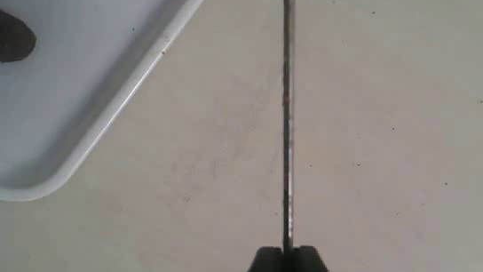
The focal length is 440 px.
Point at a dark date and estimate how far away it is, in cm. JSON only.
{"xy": [13, 38], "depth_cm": 21.6}
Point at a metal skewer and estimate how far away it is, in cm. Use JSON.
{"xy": [287, 95], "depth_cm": 23.9}
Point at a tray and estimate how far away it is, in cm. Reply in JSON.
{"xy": [106, 76], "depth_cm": 23.4}
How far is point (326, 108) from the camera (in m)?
0.241
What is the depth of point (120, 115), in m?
0.234
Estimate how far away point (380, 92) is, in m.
0.243
